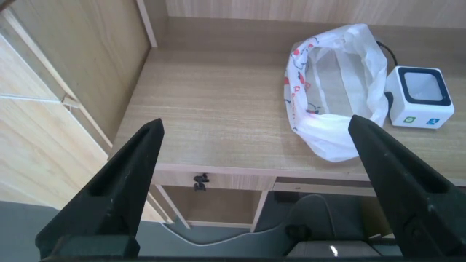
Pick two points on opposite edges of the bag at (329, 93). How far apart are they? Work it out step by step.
True size ≈ 20.6 cm
Endpoints: (285, 94), (383, 92)
Size in the image = √((383 − 285)² + (94 − 92)²) = 98 px
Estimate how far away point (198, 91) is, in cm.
53.7
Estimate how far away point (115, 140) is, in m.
0.463
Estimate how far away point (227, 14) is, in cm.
68.6
